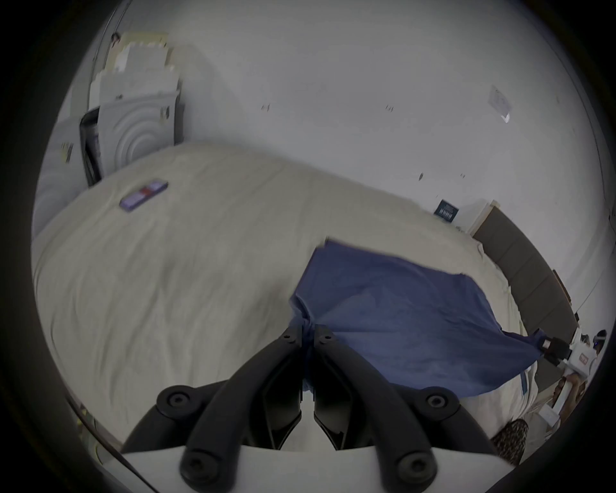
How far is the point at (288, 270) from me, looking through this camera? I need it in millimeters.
Its depth is about 350 mm.

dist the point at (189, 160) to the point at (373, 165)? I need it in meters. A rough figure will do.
They're about 0.95 m apart.

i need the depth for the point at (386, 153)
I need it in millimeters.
Maybe 871 mm.

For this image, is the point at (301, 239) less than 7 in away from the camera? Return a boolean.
False

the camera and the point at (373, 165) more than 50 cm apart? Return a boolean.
True

